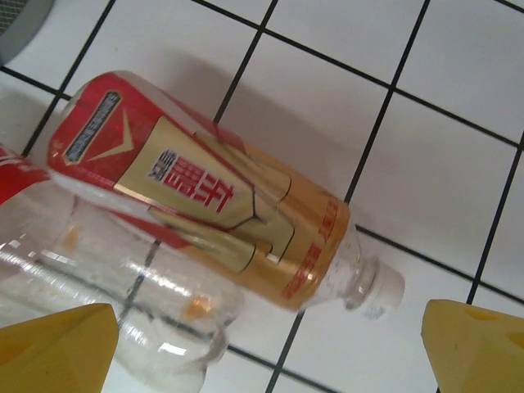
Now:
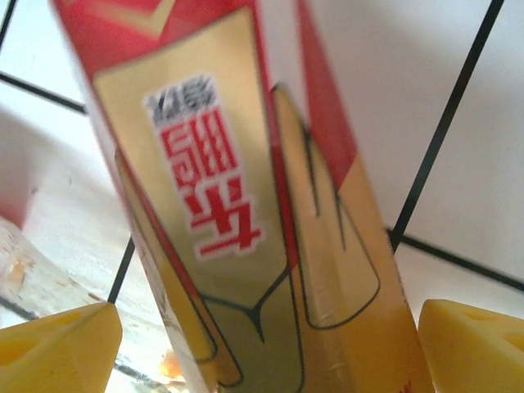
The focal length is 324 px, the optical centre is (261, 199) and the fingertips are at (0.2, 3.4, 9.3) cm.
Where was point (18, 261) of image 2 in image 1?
[71, 227]
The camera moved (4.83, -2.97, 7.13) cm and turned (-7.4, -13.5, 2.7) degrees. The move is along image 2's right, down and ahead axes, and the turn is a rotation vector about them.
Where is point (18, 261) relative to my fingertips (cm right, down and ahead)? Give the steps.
Same point in image 1: (71, 227)
Lens distortion: small
Corrected for the turn = (71, 227) rotated by (7.4, 13.5, -2.7) degrees = (164, 191)
Parallax in x = 164 - 18 = 146 px
Pixels from centre = 164 - 261 = -97 px
Depth = (focal length × move right - pixels from centre × move ahead) / parallax = (324 × 4.83 - (-97) × 7.13) / 146 = (1564.92 - (-691.61)) / 146 = 2256.53 / 146 = 15.5 cm
Right of the camera ≈ -11.8 cm
Down from the camera ≈ 3.0 cm
Offset = (right, down, depth) - fingertips = (-11.8, 3.0, 15.5) - (0.2, 3.4, 9.3) = (-12.0, -0.4, 6.2) cm
Between the fingers? no
